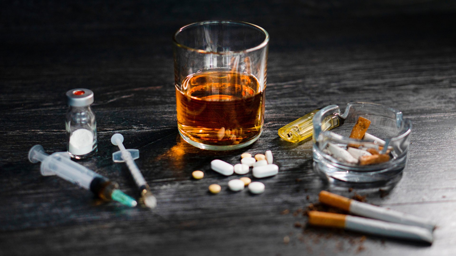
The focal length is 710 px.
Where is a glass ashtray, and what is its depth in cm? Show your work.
Position in the image: (339, 137)
Edges: (313, 143), (409, 140)
Apparent size = √((409 - 313)² + (143 - 140)²) = 96 px
Real size ≈ 7.5 cm
Distance from the camera = focal length × real size / apparent size = 710 × 7.5 / 96 = 55.5 cm
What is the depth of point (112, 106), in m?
0.674
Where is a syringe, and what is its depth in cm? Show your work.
Position in the image: (78, 175)
Edges: (29, 151), (136, 204)
Apparent size = √((136 - 29)² + (204 - 151)²) = 119 px
Real size ≈ 9.1 cm
Distance from the camera = focal length × real size / apparent size = 710 × 9.1 / 119 = 54.3 cm
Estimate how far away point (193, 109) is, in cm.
56.9
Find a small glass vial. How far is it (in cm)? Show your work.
Position in the image: (81, 124)
Edges: (79, 88), (82, 158)
Apparent size = √((82 - 79)² + (158 - 88)²) = 70 px
Real size ≈ 5.6 cm
Distance from the camera = focal length × real size / apparent size = 710 × 5.6 / 70 = 56.8 cm
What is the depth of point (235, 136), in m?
0.579
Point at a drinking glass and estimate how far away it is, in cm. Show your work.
Position in the image: (220, 83)
Edges: (219, 149), (221, 21)
Apparent size = √((221 - 219)² + (149 - 21)²) = 128 px
Real size ≈ 10.4 cm
Distance from the camera = focal length × real size / apparent size = 710 × 10.4 / 128 = 57.7 cm
